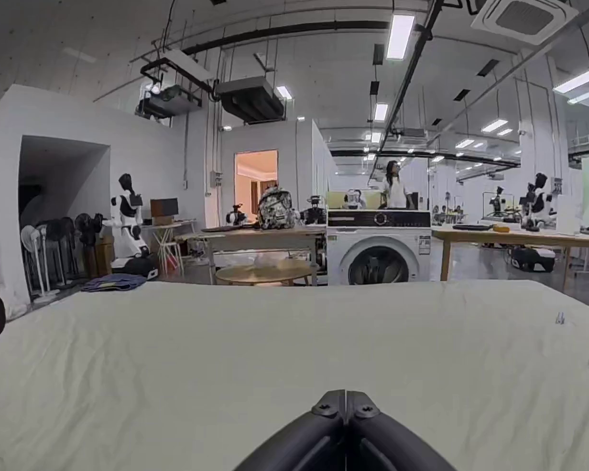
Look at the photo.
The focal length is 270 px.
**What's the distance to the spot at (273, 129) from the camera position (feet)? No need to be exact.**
22

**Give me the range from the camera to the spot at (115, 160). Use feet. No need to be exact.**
15

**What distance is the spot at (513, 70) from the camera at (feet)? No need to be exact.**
13

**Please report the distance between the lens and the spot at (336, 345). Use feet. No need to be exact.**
2

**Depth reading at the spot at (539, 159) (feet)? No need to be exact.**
15

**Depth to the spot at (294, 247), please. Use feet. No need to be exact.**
6

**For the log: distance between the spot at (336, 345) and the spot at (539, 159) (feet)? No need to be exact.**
23

